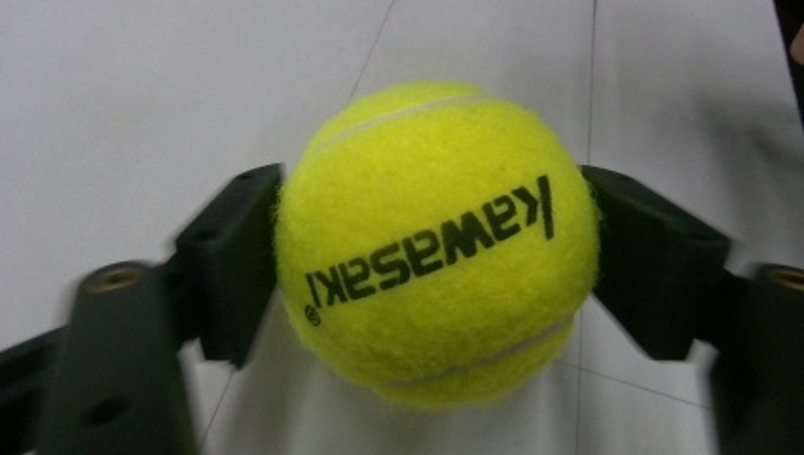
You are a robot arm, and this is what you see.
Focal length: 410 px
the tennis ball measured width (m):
0.051
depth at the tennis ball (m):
0.056
